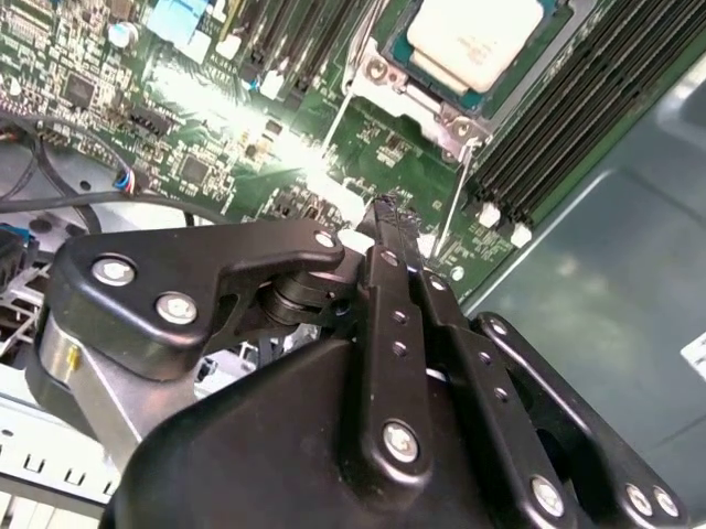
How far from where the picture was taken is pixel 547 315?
0.644 ft

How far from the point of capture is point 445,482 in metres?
0.069

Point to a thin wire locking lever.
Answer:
[449, 216]

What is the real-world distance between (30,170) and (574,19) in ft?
0.822

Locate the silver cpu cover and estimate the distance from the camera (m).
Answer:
[381,75], 0.183 m

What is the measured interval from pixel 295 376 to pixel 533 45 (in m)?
0.174

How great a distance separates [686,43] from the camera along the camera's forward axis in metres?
0.181

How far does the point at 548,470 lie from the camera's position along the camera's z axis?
0.071 m

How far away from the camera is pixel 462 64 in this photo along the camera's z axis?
0.589 feet

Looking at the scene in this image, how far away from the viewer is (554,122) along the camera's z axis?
0.197 metres

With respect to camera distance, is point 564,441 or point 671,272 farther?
point 671,272

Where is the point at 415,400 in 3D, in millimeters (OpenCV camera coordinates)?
(11, 23, 72)

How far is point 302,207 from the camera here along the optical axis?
223mm

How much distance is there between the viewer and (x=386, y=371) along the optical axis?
7.5 cm

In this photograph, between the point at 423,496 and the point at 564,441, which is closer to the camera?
the point at 423,496

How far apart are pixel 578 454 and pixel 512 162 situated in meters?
0.146

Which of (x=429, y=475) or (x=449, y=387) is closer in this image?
(x=429, y=475)

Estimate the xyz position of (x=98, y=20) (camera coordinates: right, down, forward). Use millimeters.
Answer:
(-104, -100, 179)

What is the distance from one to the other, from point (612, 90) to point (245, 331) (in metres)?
0.188
